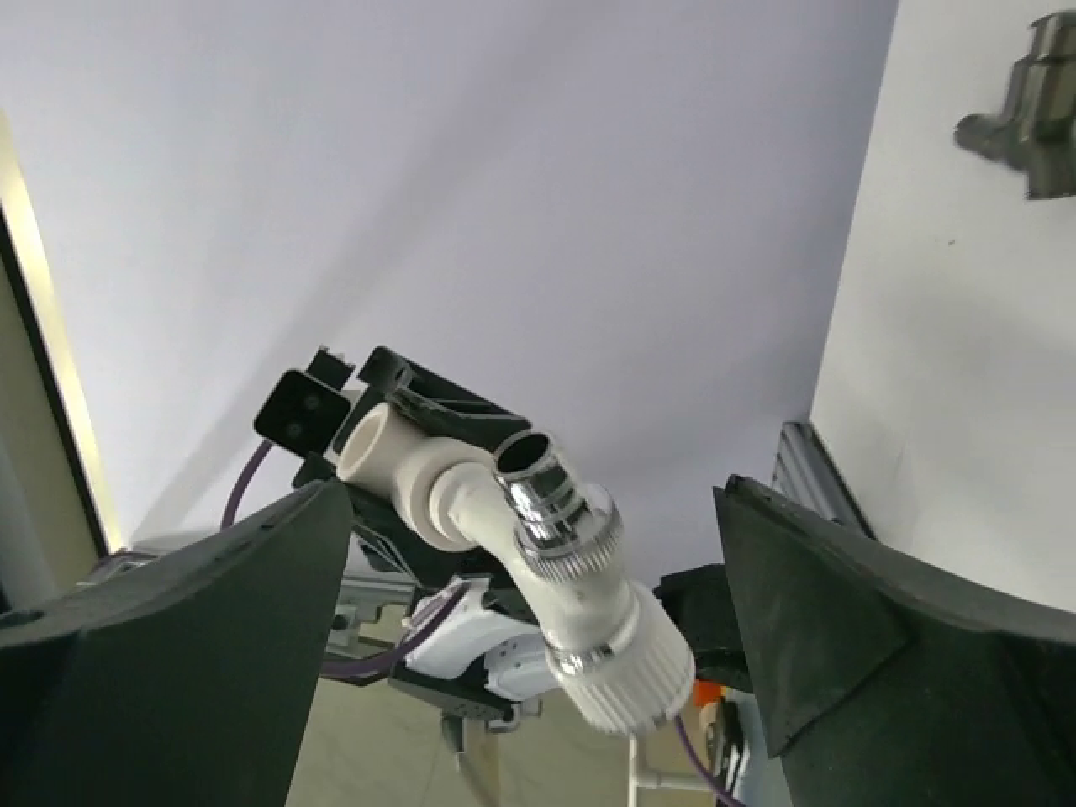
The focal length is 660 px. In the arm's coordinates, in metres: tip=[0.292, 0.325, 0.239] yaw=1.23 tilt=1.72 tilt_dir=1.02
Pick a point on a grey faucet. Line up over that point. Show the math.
Grey faucet: pixel (1026, 115)
Going straight down, the gripper lands: right of the image
Offset right in the image ≈ 0.258 m (measured parallel to the ground, though from here the point appears left of the landing spot)
Offset up in the image ≈ -0.023 m
Image right, in the arm's axes = (cos(yaw), sin(yaw)) = (cos(1.23), sin(1.23)) = (0.334, 0.942)
Image up, in the arm's axes = (-sin(yaw), cos(yaw)) = (-0.942, 0.334)
Move = offset right · image right + offset up · image up = 0.258 · (0.334, 0.942) + (-0.023) · (-0.942, 0.334) = (0.108, 0.235) m
New position = tip + move = (0.292, 0.325) + (0.108, 0.235) = (0.400, 0.560) m
Length of the move = √(0.108² + 0.235²) = 0.259 m
Lined up already (within 0.02 m)? 0.259 ≥ 0.02, so no
